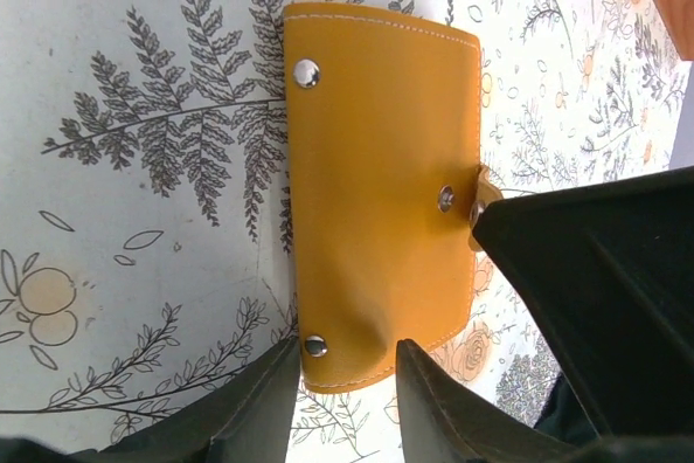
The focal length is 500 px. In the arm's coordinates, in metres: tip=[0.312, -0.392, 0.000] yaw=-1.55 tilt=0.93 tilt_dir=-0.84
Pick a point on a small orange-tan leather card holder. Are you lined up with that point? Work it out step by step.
Small orange-tan leather card holder: pixel (381, 67)
Going straight down, the gripper lands at: (343, 348)
Offset right in the image ≈ 0.010 m
Offset up in the image ≈ 0.078 m
Image right, in the arm's axes = (cos(yaw), sin(yaw)) = (cos(-1.55), sin(-1.55)) = (0.021, -1.000)
Image up, in the arm's axes = (-sin(yaw), cos(yaw)) = (1.000, 0.021)
Move = offset right × image right + offset up × image up = 0.010 × (0.021, -1.000) + 0.078 × (1.000, 0.021) = (0.078, -0.008) m
Target = tip + move = (0.312, -0.392) + (0.078, -0.008) = (0.390, -0.400) m
Length of the move = √(0.078² + (-0.008)²) = 0.078 m
Lined up (within 0.02 m)? 0.078 ≥ 0.02, so no
